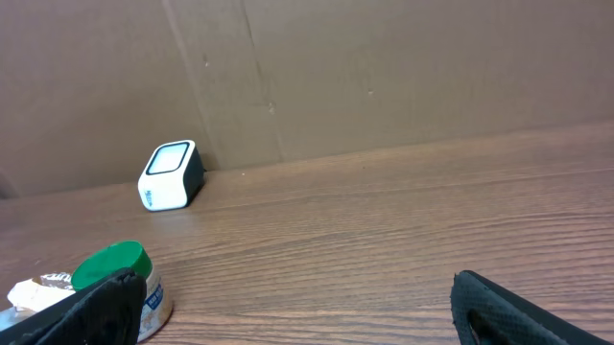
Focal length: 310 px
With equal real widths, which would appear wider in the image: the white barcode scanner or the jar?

The jar.

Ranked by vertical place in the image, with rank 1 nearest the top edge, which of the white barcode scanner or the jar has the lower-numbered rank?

The white barcode scanner.

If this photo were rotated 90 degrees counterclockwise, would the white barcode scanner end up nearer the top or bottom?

Bottom.

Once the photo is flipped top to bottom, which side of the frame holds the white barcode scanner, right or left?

Left.

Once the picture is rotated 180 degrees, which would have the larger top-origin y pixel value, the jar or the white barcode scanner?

The white barcode scanner.

